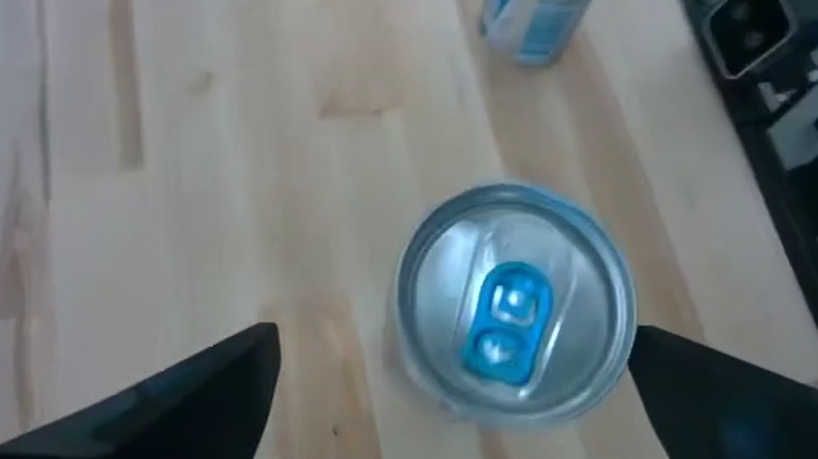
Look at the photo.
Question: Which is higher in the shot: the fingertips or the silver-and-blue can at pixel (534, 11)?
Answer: In the shot, the silver-and-blue can at pixel (534, 11) appears higher than the fingertips.

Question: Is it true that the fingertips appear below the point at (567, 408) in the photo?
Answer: No.

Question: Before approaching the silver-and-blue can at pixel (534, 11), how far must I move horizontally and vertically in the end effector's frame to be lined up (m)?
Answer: Go 0.048 m to the right and 0.088 m up.

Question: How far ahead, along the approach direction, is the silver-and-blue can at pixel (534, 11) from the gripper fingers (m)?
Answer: 0.166 m forward.

